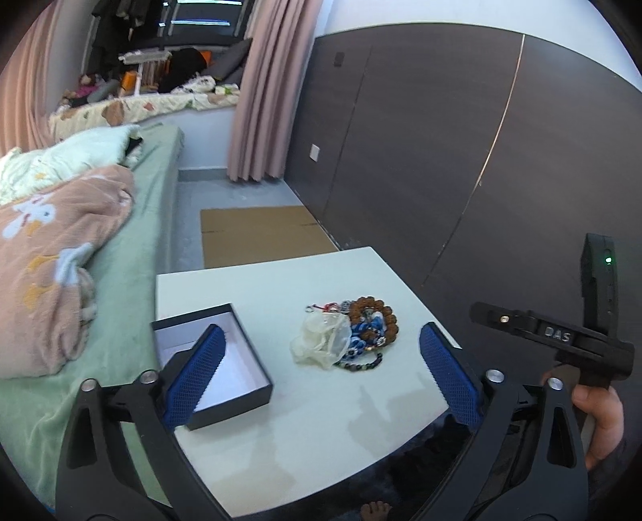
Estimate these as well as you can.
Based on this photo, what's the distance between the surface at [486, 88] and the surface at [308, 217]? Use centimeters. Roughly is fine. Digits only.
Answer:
121
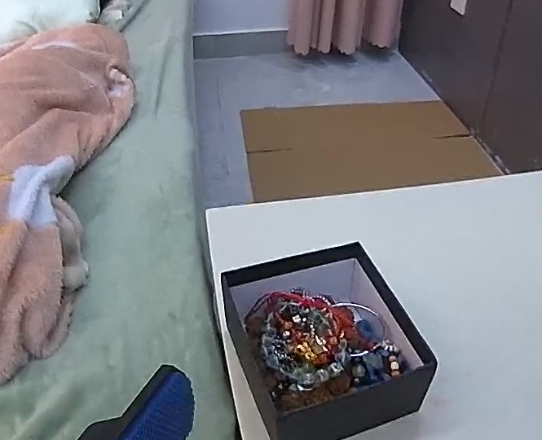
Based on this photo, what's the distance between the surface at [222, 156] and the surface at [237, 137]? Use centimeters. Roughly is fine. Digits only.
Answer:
10
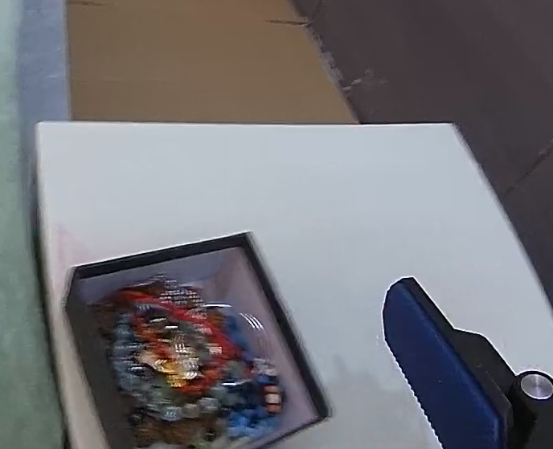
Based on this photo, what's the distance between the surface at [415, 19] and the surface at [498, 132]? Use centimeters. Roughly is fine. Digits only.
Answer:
33
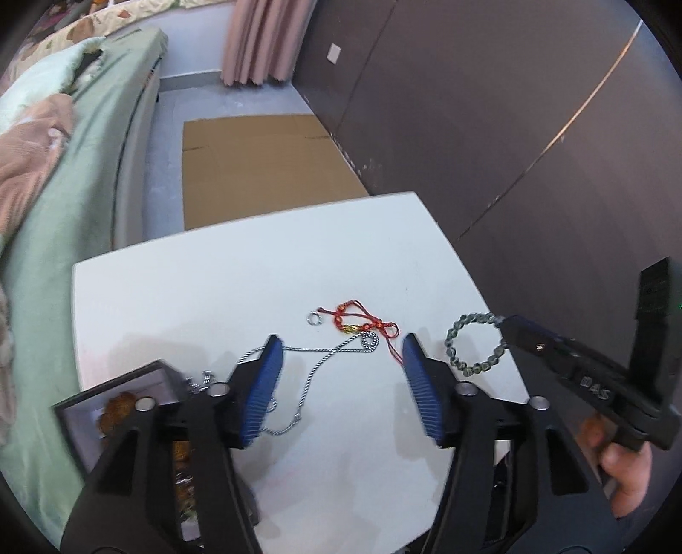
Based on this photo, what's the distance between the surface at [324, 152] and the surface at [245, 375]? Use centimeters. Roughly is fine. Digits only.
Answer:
113
